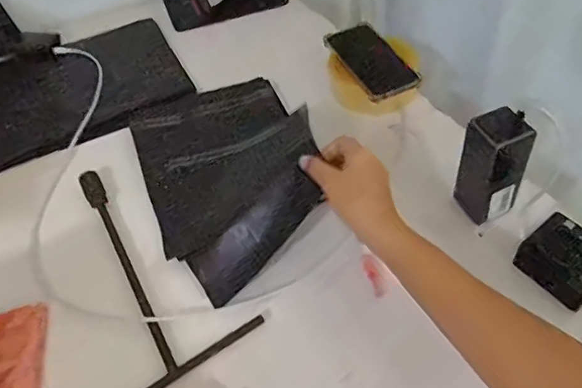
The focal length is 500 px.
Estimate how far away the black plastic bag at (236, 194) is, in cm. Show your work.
Edges: (167, 103), (224, 305)
Actual size ≈ 26.0 cm
Apparent size = √((224 - 167)² + (305 - 103)²) = 210 px
Depth = focal length · actual size / apparent size = 500 · 26.0 / 210 = 61.9 cm
